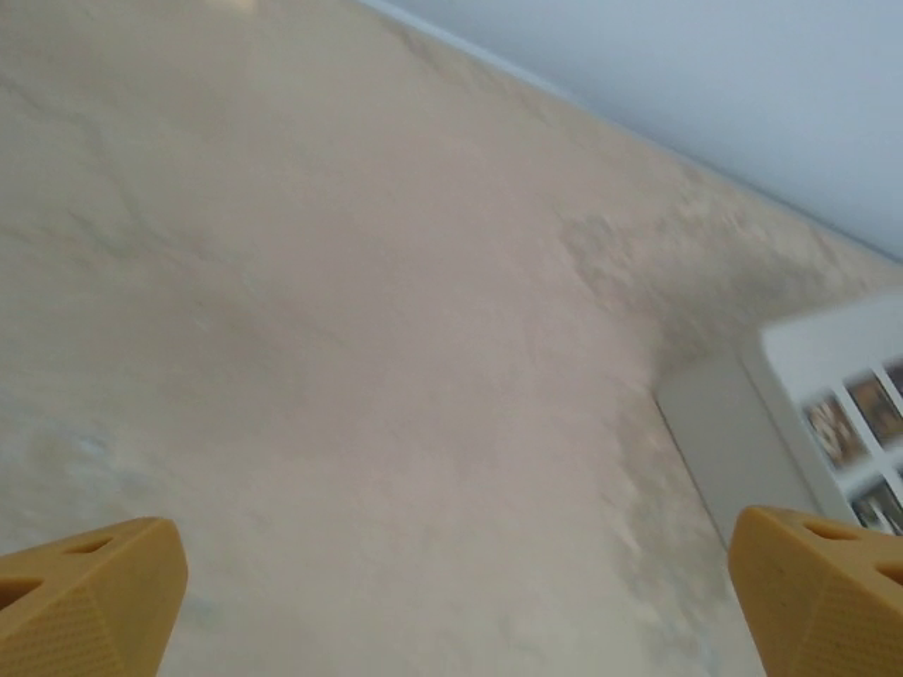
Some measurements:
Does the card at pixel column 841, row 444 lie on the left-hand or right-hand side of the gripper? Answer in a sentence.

Compared with the jaws, the card at pixel column 841, row 444 is off to the right.

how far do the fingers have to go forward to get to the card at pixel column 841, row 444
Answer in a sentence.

Counting only the direction the gripper points, the card at pixel column 841, row 444 is ahead of the jaw tips by 0.161 m.

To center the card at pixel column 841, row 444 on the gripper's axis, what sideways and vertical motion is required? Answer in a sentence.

In the end effector's frame, pointing the fingers straight at the card at pixel column 841, row 444 calls for a shift of 0.203 m to the right and 0.103 m down.

